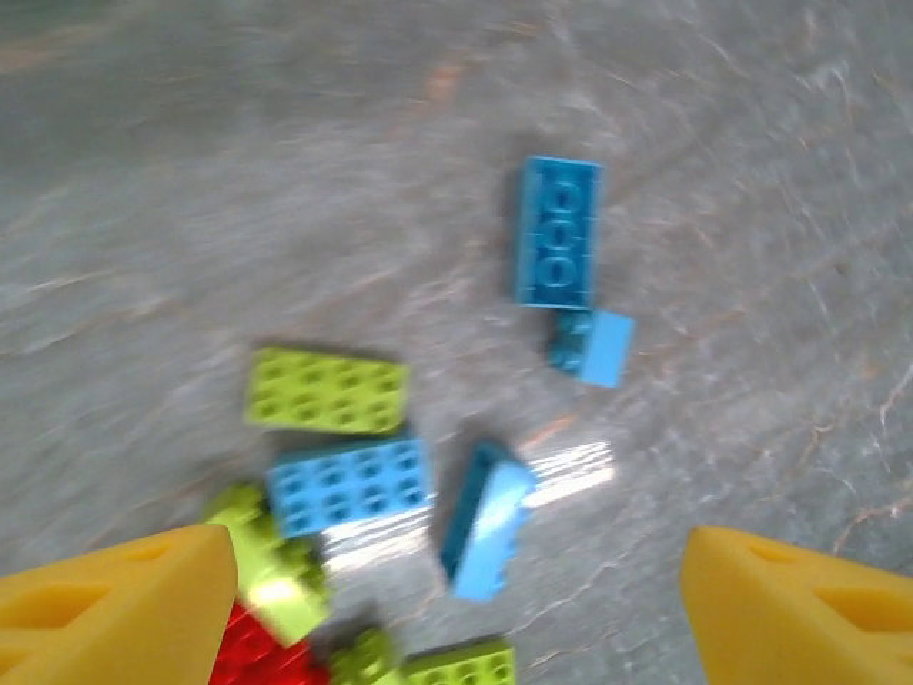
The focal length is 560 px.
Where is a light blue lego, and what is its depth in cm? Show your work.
Position in the image: (588, 350)
Opposite edges: (556, 335), (626, 355)
Span in pixels = sqrt((626 - 556)**2 + (355 - 335)**2) = 73 px
Physical span ~ 3.3 cm
Depth = focal length * physical span / span in pixels = 560 * 3.3 / 73 = 25.3 cm
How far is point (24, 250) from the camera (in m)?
0.22
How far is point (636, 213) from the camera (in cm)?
27.5
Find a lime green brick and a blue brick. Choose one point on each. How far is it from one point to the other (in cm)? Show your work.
Lime green brick: pixel (305, 391), depth ~ 23.9 cm
Blue brick: pixel (477, 550), depth ~ 24.3 cm
Gap in the image plane ~ 10.0 cm
Depth gap = 24.3 - 23.9 = 0.4 cm
Straight-line distance = sqrt(gap in the image plane**2 + depth gap**2) = sqrt(10.0**2 + 0.4**2) = 10.0 cm
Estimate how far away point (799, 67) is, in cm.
28.6
